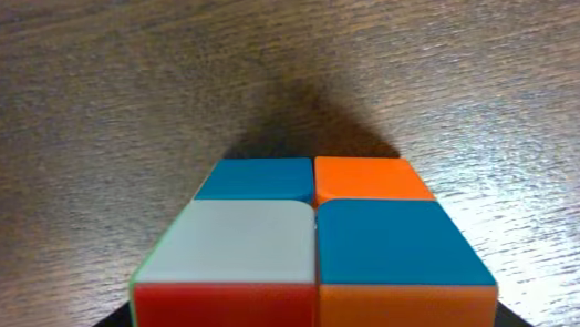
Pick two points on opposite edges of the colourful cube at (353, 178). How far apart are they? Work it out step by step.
True span ≈ 2.4 cm
Opposite edges: (316, 180), (417, 175)
Span in the image = √((417 - 316)² + (180 - 175)²) = 101 px
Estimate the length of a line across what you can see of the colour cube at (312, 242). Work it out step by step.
True span ≈ 5.0 cm
Opposite edges: (157, 242), (466, 242)
Span in the image = 466 - 157 = 309 px
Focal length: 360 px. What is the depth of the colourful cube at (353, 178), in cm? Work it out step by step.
Depth = focal length × true span / span in the image = 360 × 2.4 / 101 = 8.6 cm
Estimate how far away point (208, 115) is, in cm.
9.2
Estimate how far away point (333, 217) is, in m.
0.07
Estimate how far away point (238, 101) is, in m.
0.09
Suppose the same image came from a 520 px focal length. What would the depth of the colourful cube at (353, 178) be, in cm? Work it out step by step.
Depth = focal length × true span / span in the image = 520 × 2.4 / 101 = 12.4 cm
